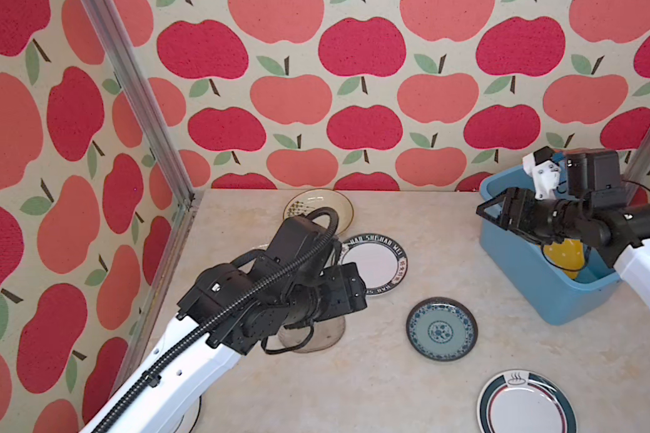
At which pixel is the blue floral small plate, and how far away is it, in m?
(440, 329), 0.976 m
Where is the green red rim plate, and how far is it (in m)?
(527, 419), 0.859 m
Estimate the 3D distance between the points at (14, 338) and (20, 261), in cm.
11.6
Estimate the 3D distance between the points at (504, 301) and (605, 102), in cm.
52.0
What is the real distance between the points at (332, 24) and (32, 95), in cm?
54.4
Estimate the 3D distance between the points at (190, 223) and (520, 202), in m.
0.870
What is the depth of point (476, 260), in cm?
109.8
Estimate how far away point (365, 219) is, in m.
1.184
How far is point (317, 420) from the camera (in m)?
0.861
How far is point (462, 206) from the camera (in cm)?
122.8
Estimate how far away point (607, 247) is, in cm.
57.0
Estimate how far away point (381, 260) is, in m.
1.097
